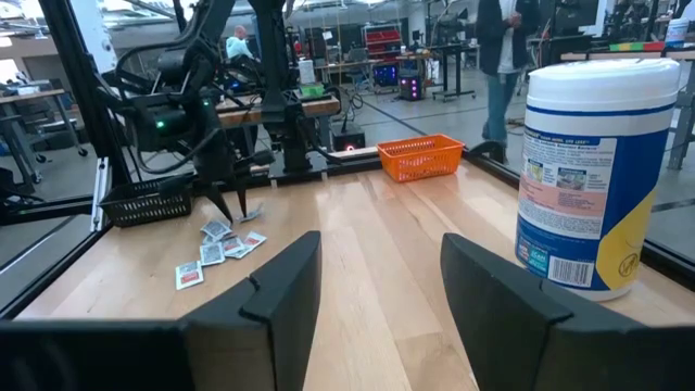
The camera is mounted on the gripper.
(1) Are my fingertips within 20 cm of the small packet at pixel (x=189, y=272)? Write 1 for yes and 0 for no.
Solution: 0
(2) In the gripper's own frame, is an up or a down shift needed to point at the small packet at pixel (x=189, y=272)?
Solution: down
